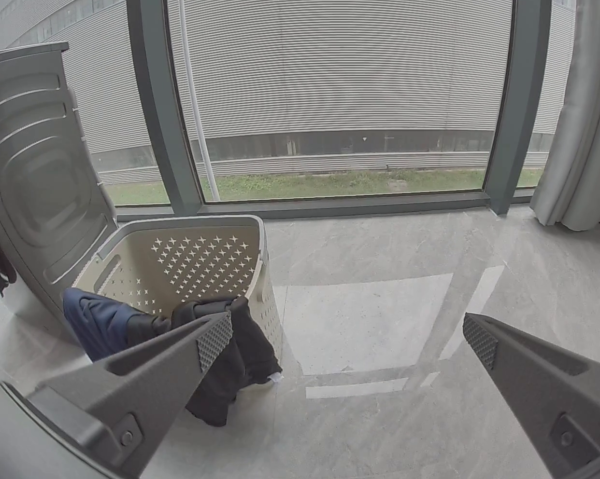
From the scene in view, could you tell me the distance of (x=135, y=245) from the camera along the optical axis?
0.590 meters

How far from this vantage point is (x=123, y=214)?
1.233 metres

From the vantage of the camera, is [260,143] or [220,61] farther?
[260,143]

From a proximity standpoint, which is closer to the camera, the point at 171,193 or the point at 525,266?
the point at 525,266

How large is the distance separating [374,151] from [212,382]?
994 millimetres

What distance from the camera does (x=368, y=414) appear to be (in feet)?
1.698

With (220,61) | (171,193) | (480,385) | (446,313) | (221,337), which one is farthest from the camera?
(171,193)

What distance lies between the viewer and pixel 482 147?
3.108 feet

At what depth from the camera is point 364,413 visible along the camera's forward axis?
521 millimetres

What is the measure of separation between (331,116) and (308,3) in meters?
0.454

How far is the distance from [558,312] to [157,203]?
1.771 meters

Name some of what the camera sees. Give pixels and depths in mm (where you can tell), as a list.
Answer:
- navy garment (99, 321)
- grey curtain (591, 60)
- black garment (240, 360): 383 mm
- grey washing machine (21, 146)
- beige laundry basket (186, 253): 624 mm

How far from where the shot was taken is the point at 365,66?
78.9 cm

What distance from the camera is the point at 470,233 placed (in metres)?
0.925

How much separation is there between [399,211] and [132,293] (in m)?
1.046

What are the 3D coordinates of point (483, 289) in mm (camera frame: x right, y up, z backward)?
(597, -193, -709)

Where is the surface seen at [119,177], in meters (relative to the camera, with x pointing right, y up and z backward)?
(-0.956, 0.281, -1.165)

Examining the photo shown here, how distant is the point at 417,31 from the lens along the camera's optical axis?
67.1cm
